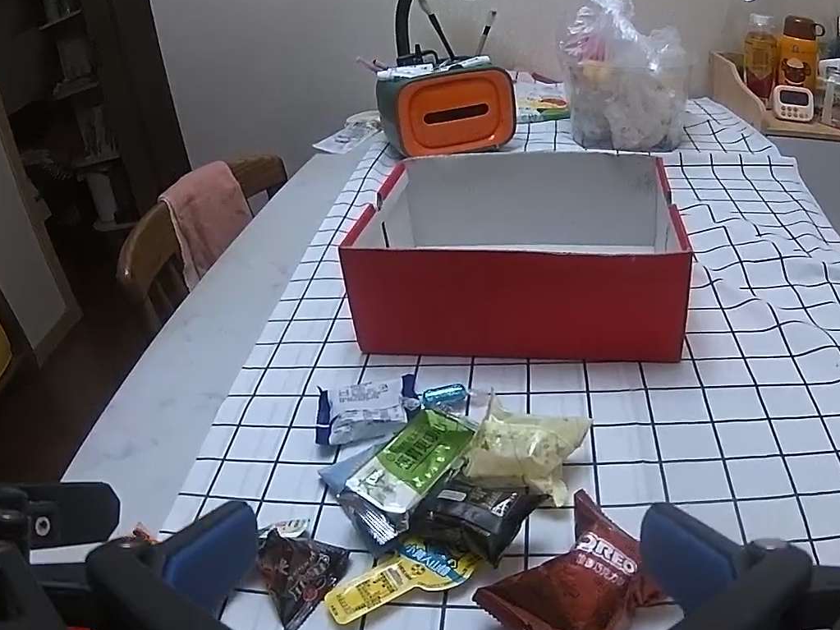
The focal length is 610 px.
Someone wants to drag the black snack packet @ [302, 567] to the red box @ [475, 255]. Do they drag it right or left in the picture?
Right

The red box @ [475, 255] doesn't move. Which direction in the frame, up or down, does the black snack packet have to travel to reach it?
Up

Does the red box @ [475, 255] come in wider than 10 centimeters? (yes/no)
Yes

